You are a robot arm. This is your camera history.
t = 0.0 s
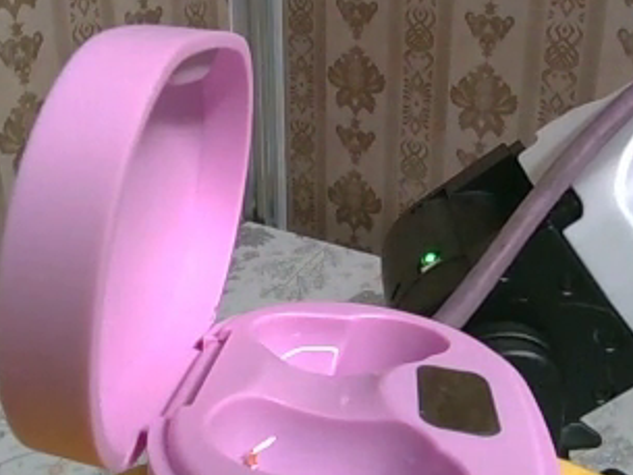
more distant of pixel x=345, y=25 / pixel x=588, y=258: Pixel x=345, y=25
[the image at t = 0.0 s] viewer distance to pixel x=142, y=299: 9.0 cm
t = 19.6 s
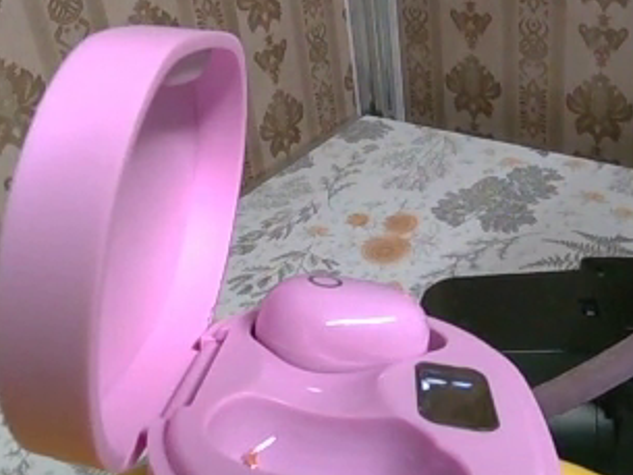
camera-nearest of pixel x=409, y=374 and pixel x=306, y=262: Pixel x=409, y=374
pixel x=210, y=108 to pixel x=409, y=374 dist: 4.1 cm
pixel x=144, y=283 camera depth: 9.2 cm
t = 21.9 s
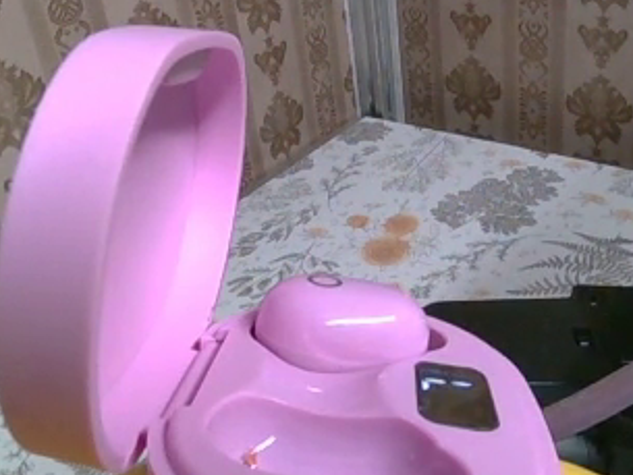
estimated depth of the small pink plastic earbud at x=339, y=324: 9.2 cm
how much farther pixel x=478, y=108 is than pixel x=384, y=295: 77.9 cm
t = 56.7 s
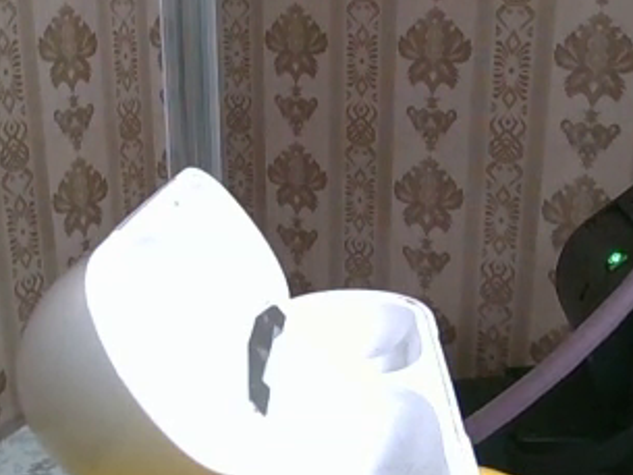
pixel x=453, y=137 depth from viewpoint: 72.5 cm
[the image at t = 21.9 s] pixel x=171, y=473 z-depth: 7.0 cm
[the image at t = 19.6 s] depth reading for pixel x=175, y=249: 10.1 cm
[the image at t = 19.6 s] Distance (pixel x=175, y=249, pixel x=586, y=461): 16.0 cm
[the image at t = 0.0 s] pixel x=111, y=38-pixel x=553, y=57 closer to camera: Pixel x=111, y=38
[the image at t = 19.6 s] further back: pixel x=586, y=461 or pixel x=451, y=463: Pixel x=586, y=461
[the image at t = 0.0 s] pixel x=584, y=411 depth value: 22.7 cm
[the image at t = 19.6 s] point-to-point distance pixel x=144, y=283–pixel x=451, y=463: 3.9 cm
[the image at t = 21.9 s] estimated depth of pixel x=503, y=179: 73.5 cm
